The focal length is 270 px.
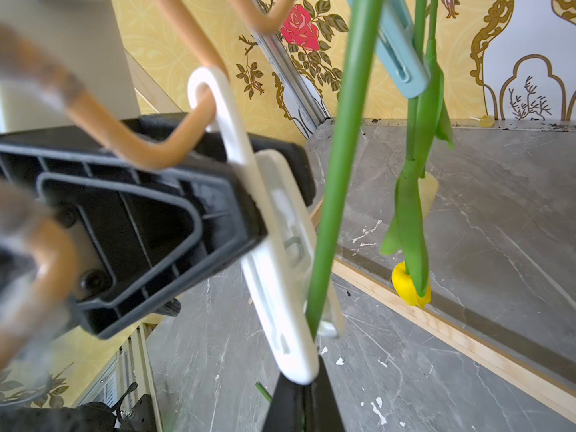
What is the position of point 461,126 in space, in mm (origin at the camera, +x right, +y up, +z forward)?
(317, 152, 482)

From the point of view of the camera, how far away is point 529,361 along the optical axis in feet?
0.842

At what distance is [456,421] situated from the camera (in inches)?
10.37

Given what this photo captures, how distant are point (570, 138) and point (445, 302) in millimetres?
277

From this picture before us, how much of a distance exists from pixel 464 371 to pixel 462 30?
0.444 m

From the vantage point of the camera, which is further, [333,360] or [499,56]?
[499,56]

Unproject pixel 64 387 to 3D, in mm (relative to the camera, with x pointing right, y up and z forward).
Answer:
(-533, -383, 665)

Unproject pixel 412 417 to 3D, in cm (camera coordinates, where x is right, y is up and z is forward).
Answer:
(13.4, -20.2, 28.5)

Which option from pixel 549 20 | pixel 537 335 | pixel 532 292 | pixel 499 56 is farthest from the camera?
pixel 499 56

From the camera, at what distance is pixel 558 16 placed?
32.2cm

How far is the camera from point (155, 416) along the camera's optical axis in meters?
0.496

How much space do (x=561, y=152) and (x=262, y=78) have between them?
25.17 inches

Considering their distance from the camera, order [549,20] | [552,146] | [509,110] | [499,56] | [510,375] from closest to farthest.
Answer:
[510,375] → [549,20] → [552,146] → [499,56] → [509,110]

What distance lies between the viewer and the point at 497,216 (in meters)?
0.354

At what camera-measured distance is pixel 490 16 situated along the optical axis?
368 millimetres

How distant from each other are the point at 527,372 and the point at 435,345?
98 millimetres

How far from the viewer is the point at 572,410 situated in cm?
19.9

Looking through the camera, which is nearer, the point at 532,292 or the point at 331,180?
the point at 331,180

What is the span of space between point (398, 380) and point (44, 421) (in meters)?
0.474

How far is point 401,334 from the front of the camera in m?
0.338

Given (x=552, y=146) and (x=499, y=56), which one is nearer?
(x=552, y=146)

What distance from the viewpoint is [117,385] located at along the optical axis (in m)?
0.624

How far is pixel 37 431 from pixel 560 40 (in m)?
0.839
